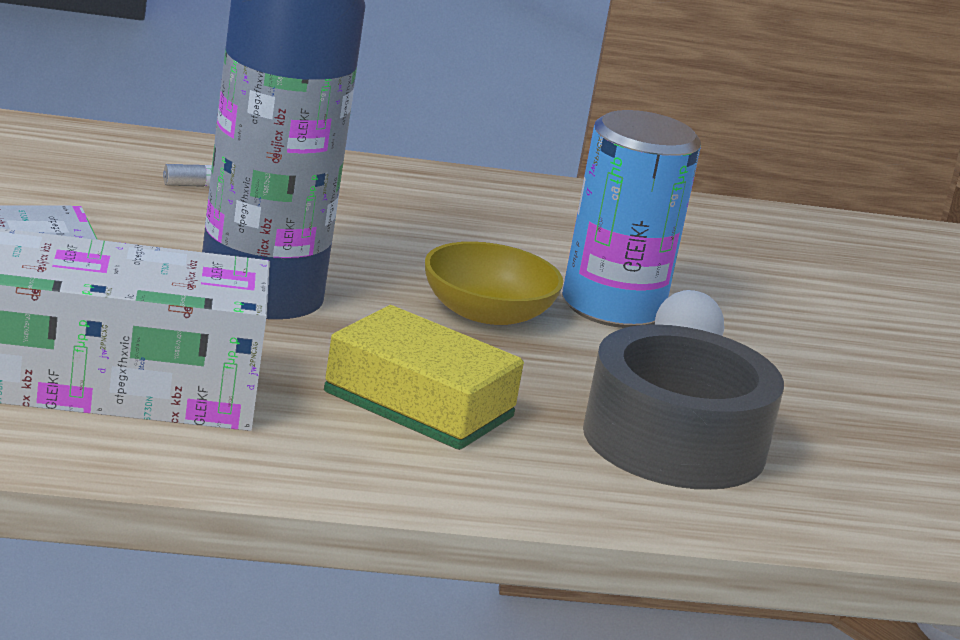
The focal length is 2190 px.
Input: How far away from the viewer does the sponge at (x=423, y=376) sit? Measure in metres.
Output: Roughly 1.2m.
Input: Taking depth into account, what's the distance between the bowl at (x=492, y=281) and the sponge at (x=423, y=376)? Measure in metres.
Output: That's roughly 0.2m.
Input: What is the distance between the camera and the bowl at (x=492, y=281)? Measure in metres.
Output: The depth is 1.4m.
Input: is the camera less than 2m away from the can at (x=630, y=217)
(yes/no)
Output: Yes
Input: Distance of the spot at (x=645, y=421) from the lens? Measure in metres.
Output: Its depth is about 1.2m.
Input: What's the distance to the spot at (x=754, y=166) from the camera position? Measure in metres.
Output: Roughly 2.4m.
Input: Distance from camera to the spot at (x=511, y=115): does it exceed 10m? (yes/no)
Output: No
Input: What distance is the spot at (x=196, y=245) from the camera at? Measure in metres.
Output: 1.4m or so.
